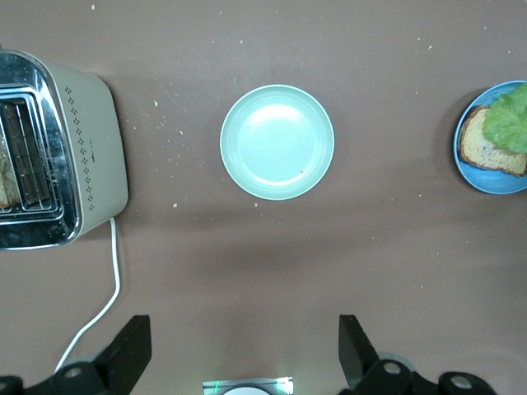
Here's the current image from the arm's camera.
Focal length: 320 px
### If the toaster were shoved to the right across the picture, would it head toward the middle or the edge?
the middle

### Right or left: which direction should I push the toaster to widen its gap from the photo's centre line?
left

